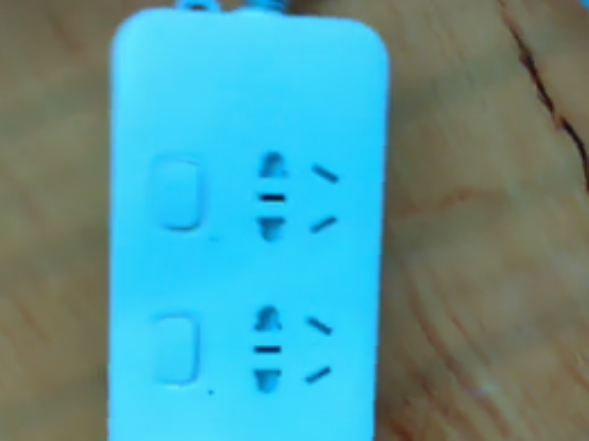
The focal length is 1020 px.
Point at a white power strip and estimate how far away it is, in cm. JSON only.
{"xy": [251, 92], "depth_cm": 27.7}
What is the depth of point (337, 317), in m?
0.286
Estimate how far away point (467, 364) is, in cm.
32.0
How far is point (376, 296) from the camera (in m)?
0.286
